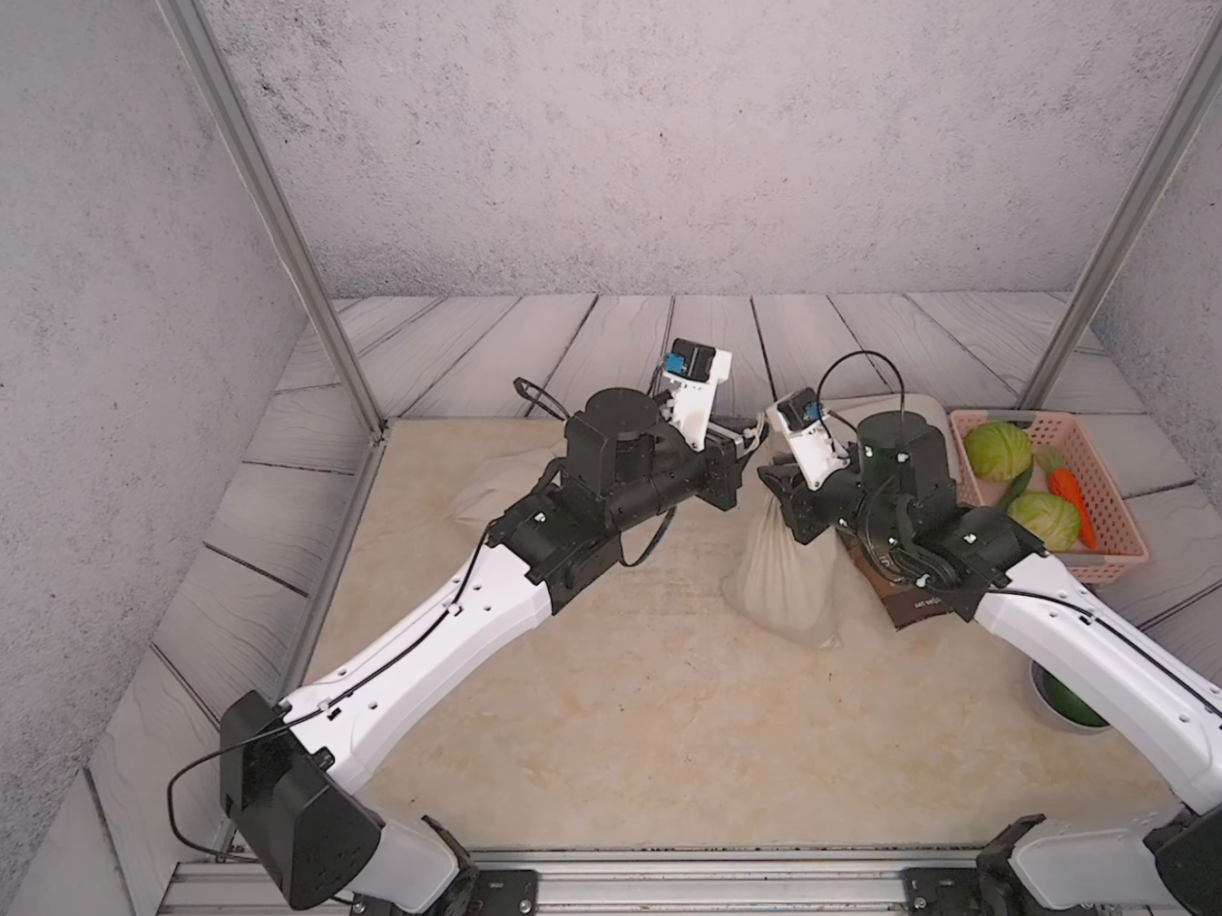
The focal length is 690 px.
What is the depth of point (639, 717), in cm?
89.3
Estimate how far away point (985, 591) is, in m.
0.512
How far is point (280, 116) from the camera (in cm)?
87.6
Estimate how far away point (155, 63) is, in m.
0.751
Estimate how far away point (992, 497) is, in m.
1.108
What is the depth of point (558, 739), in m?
0.874
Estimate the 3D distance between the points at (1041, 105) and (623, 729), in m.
0.959
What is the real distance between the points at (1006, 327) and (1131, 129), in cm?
32.0
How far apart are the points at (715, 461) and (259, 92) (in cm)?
76.1
